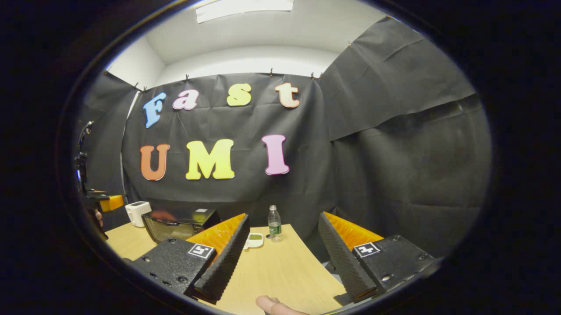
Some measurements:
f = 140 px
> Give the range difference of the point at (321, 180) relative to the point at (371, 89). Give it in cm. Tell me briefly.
42.2 cm farther.
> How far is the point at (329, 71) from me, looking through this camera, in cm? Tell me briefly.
Around 96.9 cm.
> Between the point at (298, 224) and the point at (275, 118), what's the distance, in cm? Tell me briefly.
About 92.1 cm, straight-line.
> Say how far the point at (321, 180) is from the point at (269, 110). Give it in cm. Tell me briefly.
About 72.9 cm.
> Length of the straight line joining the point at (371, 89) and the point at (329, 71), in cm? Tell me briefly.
Somewhere around 58.4 cm.
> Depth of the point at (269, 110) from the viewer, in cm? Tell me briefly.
It's about 102.8 cm away.
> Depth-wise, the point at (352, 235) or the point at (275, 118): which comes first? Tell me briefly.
The point at (352, 235), it seems.
